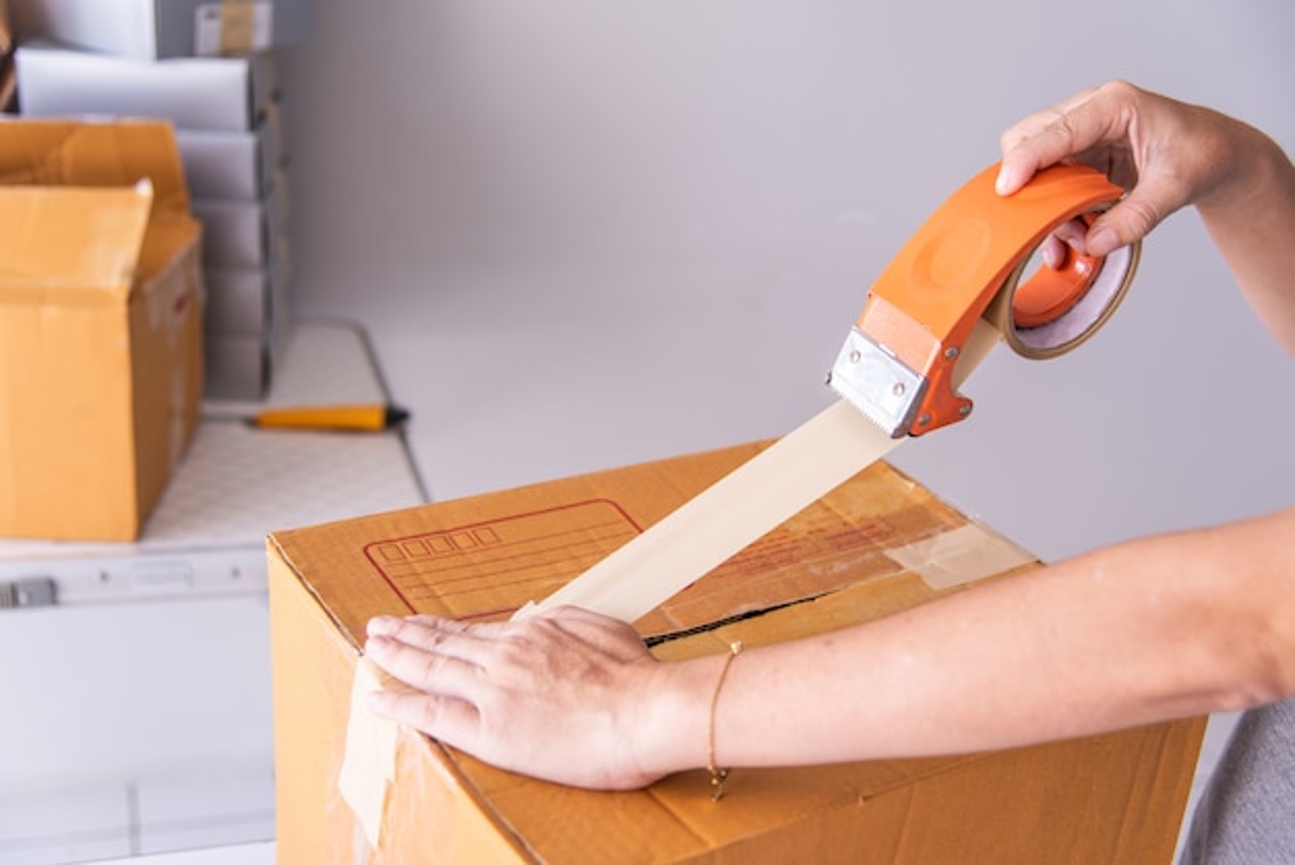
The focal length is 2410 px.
Measured point to point, the gold bracelet at (712,727) and the spot at pixel (7,729) are 80 centimeters apart.
The range from the camera to the gold bracelet is 103 centimeters.
The estimated depth of the roll of packing tape from the camera is 123 centimeters.
Between the spot at pixel (907,311) and the spot at pixel (7,729), the more distant from the lens is the spot at pixel (7,729).
The spot at pixel (81,489) is at a depth of 175 centimeters.
The distance from the camera to the spot at pixel (960,623) is 102 centimeters.
The spot at pixel (907,311) and the roll of packing tape at (1062,299) sit about 12 centimeters from each other.
distance from the spot at pixel (960,623) to the spot at pixel (81,489) is roughly 91 centimeters
